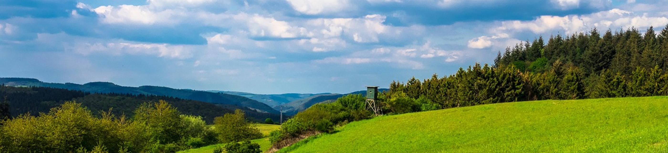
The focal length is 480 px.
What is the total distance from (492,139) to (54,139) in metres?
56.5

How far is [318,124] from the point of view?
206 ft

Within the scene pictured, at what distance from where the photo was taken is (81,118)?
70.2 meters

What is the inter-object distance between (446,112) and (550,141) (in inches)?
1238

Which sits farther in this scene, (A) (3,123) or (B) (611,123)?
(A) (3,123)

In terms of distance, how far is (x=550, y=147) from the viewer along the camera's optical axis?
29.1 meters

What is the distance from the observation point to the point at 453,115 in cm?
5884

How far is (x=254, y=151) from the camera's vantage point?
5216 cm

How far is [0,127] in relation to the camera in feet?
207

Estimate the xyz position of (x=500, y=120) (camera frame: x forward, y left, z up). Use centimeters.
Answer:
(4944, -1704, -448)

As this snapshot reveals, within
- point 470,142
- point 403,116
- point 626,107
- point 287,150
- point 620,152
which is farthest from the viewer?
point 403,116

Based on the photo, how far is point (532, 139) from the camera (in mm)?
35125

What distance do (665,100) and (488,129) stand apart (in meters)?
20.0

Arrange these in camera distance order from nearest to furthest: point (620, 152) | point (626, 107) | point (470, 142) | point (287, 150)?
point (620, 152) → point (470, 142) → point (626, 107) → point (287, 150)

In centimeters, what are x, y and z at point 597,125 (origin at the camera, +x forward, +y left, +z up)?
(3903, -2132, -394)

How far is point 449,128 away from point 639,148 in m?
24.3

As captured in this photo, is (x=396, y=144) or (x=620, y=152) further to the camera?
(x=396, y=144)

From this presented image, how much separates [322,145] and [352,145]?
6.04 m

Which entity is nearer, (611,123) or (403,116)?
(611,123)

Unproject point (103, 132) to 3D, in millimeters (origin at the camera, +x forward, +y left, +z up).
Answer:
(74000, 35265, -8574)

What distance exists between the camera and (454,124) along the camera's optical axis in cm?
5056

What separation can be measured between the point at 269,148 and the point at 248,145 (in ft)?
34.3

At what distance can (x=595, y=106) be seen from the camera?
166 feet
